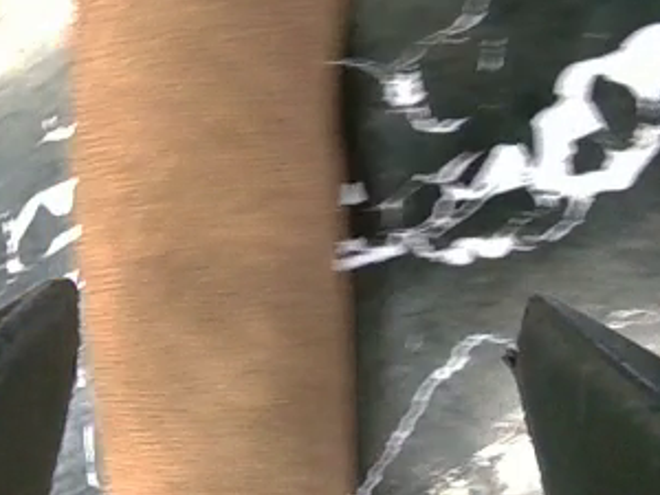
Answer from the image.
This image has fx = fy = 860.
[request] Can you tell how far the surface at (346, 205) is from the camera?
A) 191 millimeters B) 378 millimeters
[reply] A
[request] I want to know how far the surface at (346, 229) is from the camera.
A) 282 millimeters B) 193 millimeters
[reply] B
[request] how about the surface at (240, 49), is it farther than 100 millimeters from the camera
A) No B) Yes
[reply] B
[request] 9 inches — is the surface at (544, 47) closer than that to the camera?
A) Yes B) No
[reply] A
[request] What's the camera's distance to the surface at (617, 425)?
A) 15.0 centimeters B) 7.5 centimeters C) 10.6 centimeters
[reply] C
